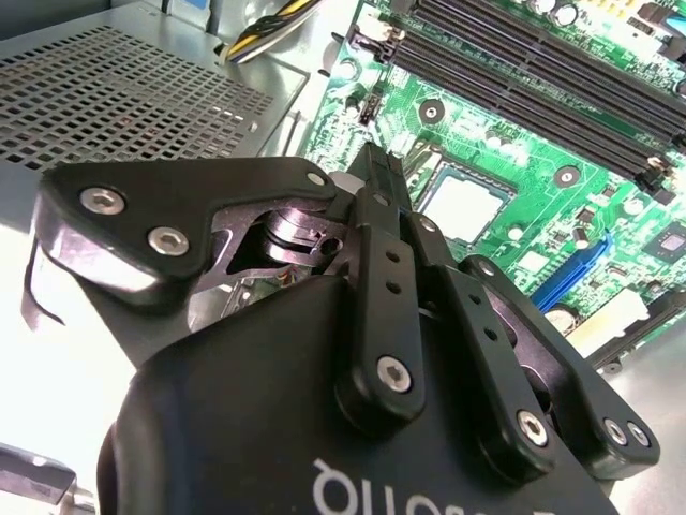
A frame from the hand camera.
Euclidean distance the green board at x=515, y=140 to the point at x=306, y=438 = 185 mm
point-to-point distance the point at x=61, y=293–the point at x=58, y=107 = 75 mm
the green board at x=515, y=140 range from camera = 202 mm
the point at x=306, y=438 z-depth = 61 mm
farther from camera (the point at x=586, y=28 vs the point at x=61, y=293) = The point at x=586, y=28
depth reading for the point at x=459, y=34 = 173 mm
